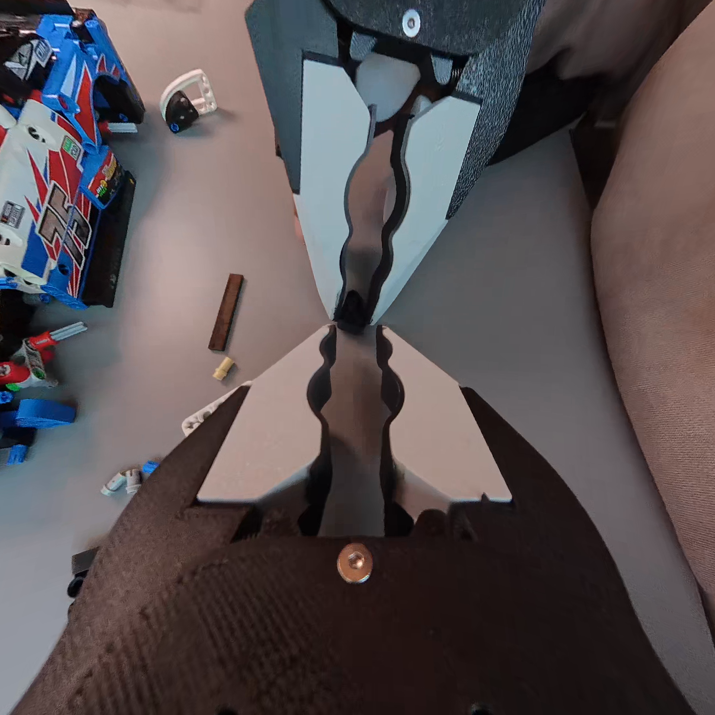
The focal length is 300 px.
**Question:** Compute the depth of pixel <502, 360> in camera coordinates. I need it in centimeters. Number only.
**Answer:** 17.1

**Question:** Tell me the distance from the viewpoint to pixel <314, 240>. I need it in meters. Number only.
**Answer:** 0.132

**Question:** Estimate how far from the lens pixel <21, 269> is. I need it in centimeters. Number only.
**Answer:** 13.4

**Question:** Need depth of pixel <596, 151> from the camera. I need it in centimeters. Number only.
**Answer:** 23.2

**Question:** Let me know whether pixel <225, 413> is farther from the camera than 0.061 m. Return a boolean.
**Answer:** true

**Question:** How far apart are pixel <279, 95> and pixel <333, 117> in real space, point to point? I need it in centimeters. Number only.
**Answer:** 1.9

